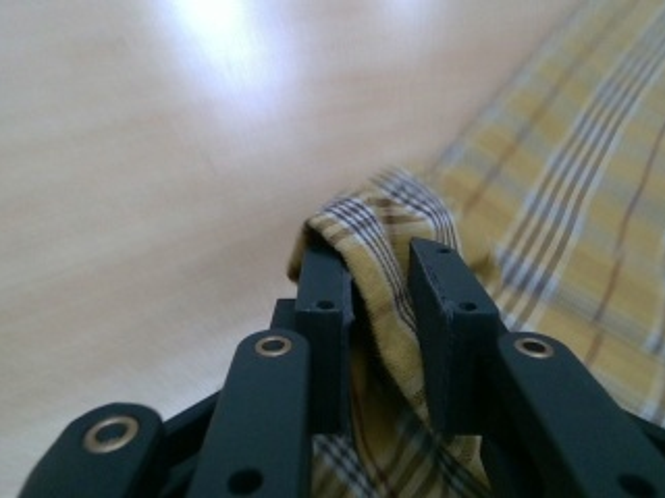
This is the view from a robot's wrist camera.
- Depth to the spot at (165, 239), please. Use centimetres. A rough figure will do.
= 15
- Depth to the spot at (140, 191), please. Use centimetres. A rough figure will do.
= 16
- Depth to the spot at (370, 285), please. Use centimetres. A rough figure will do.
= 10
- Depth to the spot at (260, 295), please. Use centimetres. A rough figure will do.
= 14
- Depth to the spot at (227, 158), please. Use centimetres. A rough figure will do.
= 17
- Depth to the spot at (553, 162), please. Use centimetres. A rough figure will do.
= 19
